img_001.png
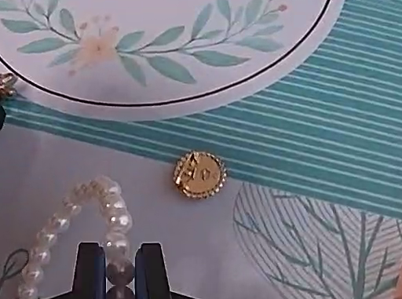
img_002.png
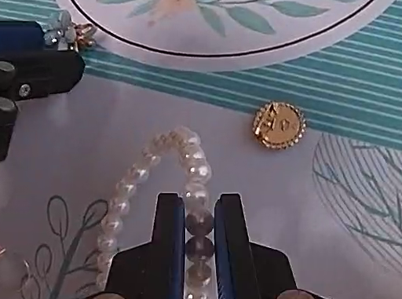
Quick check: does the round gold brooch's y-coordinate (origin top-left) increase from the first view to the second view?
no
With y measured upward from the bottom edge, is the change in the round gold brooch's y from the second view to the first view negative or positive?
negative
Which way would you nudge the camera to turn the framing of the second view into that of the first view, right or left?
right
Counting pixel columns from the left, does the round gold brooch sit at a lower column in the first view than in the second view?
yes
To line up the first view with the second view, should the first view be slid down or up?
up
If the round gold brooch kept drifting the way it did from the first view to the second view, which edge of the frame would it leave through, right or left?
right
